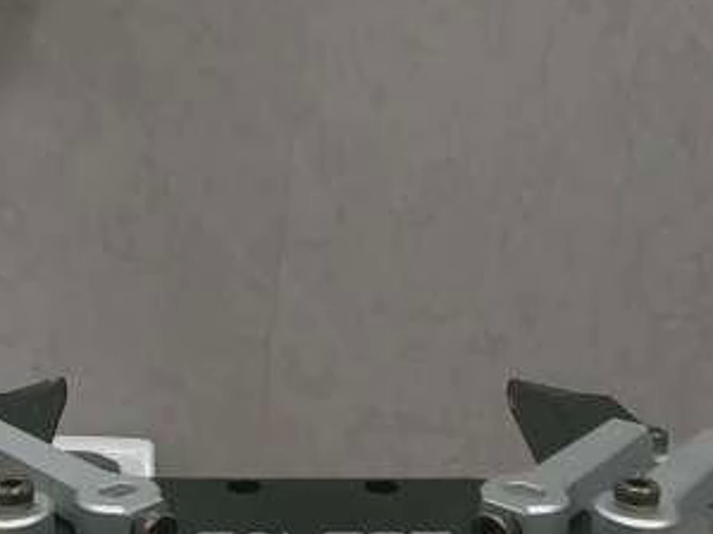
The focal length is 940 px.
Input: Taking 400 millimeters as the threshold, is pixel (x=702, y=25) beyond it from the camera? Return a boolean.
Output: True
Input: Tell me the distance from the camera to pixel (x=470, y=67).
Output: 630 millimeters.
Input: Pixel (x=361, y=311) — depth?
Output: 660 millimeters.
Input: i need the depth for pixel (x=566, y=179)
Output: 667 millimeters.
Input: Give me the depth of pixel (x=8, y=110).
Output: 567 millimeters.
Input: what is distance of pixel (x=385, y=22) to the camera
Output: 608 millimeters.
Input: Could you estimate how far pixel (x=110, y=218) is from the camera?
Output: 602 millimeters.
